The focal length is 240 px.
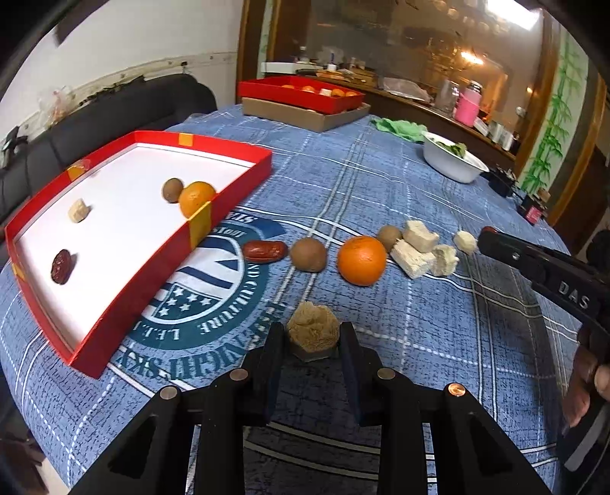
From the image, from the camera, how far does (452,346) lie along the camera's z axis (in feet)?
0.446

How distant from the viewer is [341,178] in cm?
26.4

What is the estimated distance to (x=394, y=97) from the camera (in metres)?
0.632

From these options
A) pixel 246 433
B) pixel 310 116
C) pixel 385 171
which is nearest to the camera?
pixel 246 433

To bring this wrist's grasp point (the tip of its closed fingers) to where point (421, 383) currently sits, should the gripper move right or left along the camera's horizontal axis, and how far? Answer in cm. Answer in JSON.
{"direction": "right", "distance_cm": 6.9}

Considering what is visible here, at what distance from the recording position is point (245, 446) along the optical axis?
0.086 meters

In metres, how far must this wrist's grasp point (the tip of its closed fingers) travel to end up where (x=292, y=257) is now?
0.050

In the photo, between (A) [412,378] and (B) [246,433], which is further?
(A) [412,378]

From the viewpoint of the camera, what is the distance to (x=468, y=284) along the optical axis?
0.177 m

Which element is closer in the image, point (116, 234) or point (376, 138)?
point (116, 234)

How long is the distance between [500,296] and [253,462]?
0.247 m

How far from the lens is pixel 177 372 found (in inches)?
4.13

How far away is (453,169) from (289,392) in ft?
1.363

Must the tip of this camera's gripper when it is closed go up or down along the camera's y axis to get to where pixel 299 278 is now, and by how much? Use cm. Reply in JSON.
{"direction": "up", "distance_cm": 2.9}

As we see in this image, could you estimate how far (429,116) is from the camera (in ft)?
2.007

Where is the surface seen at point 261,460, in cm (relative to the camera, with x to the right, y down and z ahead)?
(-2.1, 9.0, 8.2)

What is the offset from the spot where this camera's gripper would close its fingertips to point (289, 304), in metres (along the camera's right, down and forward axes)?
(-0.011, -0.013, 0.014)

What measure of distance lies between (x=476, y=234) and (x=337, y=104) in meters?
0.346

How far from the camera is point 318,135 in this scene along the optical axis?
36.6 centimetres

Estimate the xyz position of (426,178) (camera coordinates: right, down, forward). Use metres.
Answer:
(0.187, -0.144, 0.311)

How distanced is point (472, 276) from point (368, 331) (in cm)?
13.5

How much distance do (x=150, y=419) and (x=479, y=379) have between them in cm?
18.6

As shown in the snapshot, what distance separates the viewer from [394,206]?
24.0 centimetres

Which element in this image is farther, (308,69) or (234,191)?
(308,69)

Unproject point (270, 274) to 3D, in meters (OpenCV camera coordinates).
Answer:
(-0.024, 0.003, 0.158)

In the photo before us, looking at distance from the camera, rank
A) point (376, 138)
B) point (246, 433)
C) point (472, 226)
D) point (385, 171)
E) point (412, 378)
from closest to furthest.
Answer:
1. point (246, 433)
2. point (412, 378)
3. point (472, 226)
4. point (385, 171)
5. point (376, 138)

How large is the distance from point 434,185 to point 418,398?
0.334 meters
